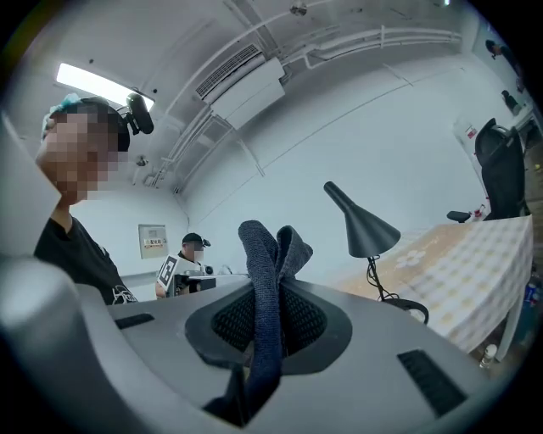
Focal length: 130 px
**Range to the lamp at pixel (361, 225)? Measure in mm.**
287

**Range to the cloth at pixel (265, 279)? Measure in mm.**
86

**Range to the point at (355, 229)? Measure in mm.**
298

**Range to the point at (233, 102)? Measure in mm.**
1250

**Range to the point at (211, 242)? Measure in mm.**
1963

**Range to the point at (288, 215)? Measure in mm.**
1414

